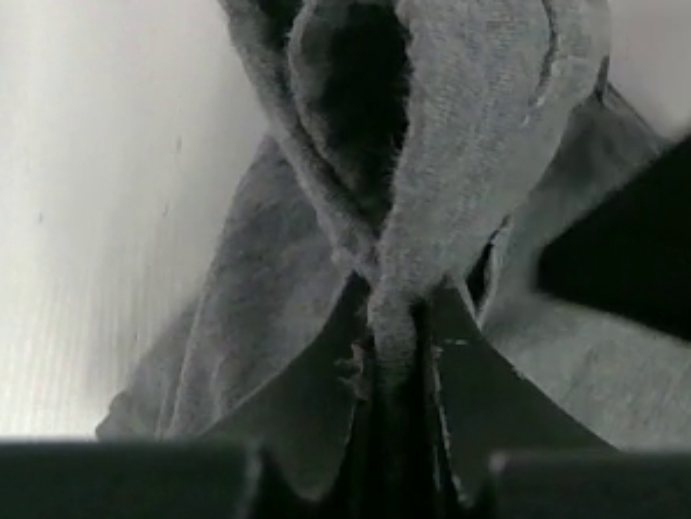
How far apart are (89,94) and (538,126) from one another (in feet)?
0.759

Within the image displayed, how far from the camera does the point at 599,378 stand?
0.317 metres

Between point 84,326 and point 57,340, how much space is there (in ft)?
0.036

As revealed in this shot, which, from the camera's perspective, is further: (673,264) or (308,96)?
(673,264)

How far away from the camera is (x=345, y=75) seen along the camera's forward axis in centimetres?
13.5

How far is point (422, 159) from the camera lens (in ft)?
0.402

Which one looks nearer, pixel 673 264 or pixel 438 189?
pixel 438 189

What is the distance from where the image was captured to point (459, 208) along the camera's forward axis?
130 mm

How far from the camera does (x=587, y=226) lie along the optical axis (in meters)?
0.235

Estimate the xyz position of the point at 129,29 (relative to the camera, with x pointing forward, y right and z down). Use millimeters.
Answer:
(337, -81, -86)

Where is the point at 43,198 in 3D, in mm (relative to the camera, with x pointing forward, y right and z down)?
(338, -110, -23)

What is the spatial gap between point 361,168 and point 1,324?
24.0cm

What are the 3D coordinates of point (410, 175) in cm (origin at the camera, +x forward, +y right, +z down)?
(12.2, 0.9, -1.1)

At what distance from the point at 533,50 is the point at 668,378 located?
0.683ft

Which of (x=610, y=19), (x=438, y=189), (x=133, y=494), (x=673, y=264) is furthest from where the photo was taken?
(x=610, y=19)

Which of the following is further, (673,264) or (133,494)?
(673,264)

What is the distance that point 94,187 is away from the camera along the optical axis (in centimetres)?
33.8

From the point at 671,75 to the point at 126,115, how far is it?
0.676 ft

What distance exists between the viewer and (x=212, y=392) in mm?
301

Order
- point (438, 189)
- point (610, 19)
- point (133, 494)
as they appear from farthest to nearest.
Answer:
point (610, 19)
point (438, 189)
point (133, 494)

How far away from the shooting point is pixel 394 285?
0.401ft

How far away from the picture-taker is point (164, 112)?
1.107ft
